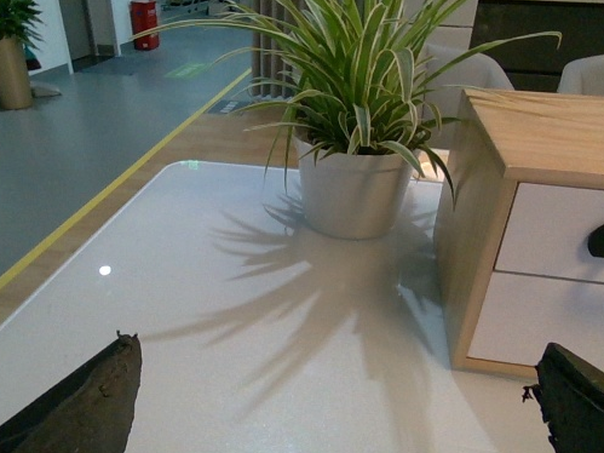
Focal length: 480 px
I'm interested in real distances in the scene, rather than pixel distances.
Q1. Please estimate how far the spot at (335, 382) lies from the spot at (118, 245).
A1. Somewhere around 0.373 m.

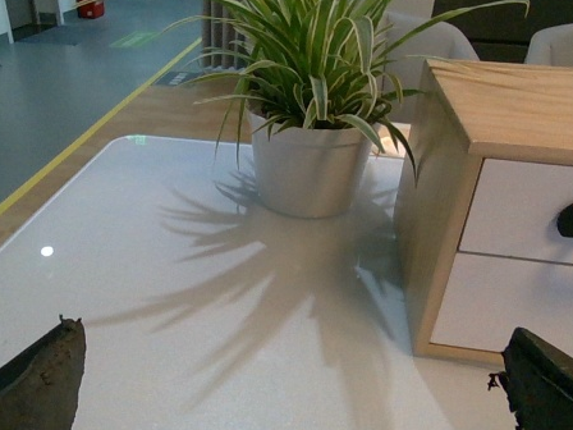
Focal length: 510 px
Q2. Please estimate how far the spot at (195, 214) lies from the spot at (522, 429).
A2. Somewhere around 0.616 m.

